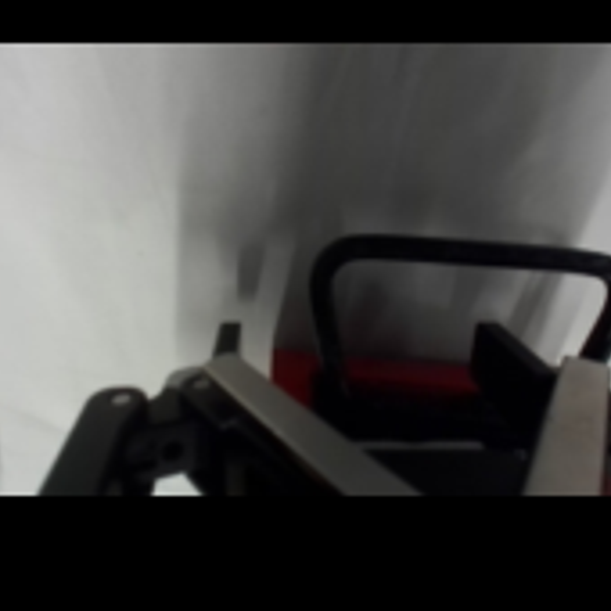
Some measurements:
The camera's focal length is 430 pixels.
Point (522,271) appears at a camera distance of 7 inches.
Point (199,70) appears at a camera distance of 5 inches.
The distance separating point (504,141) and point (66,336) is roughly 7 inches.
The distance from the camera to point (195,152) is 6 inches.
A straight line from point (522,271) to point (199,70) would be 6 inches long.
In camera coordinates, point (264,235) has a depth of 7 inches.
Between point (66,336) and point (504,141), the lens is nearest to point (504,141).
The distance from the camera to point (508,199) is 7 inches.
